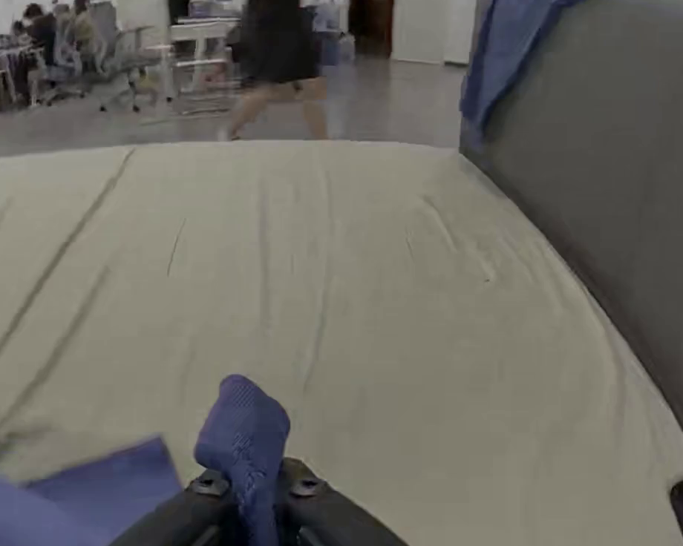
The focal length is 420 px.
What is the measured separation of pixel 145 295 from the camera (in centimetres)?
55.2

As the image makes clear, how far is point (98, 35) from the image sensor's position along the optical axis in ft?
9.470

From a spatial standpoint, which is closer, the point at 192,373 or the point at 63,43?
the point at 192,373

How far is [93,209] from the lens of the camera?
746 millimetres

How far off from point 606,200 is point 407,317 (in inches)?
15.28

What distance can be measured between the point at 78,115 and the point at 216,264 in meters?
3.764

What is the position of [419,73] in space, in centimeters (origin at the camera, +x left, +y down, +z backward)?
(-122.8, -286.3, -570.7)

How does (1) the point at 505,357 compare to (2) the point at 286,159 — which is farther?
(2) the point at 286,159

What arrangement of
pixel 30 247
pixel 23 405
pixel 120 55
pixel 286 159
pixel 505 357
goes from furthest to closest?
1. pixel 120 55
2. pixel 286 159
3. pixel 30 247
4. pixel 505 357
5. pixel 23 405

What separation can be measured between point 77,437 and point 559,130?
88.6 cm

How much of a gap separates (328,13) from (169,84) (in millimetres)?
3286

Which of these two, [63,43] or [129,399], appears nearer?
[129,399]

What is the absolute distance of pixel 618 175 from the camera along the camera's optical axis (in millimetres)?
570

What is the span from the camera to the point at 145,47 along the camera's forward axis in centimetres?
327.6

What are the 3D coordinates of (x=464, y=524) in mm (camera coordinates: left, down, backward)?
(-125, 231, -344)

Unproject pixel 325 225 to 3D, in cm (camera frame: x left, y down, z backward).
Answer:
(2.8, -8.5, -75.7)

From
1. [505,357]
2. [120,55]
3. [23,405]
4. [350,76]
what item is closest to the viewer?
[23,405]

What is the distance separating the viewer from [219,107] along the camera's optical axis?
3374 mm

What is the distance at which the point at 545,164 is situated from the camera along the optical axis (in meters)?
0.767

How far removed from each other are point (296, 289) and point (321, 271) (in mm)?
61

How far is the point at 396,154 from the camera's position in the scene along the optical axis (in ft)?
3.631

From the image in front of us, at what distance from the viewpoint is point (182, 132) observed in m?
2.790

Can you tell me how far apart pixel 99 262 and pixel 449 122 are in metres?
3.579
